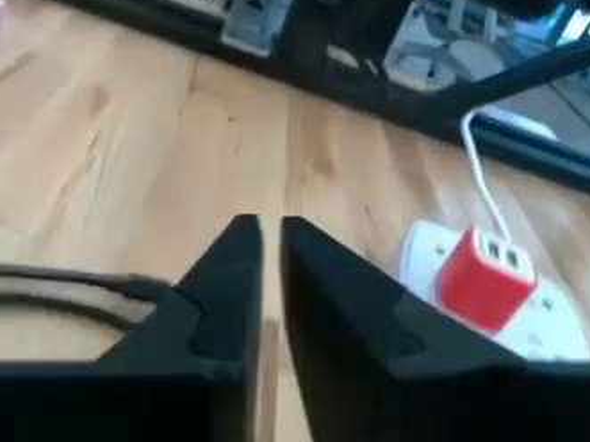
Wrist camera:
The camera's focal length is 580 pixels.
Q1. How far is the red USB block at (485, 278) laterally from where the fingertips are? Answer in a sentence.
A1. It comes to 0.099 meters to the right.

Q2. What is the distance between the camera and the red USB block at (485, 278)? Tell me briefly.
A2. Looks like 0.235 meters.

Q3. Should the arm shift up or down, in the image from its camera, to be aimed at the red USB block at (485, 278)? Tell me briefly.
A3. Direction: down.

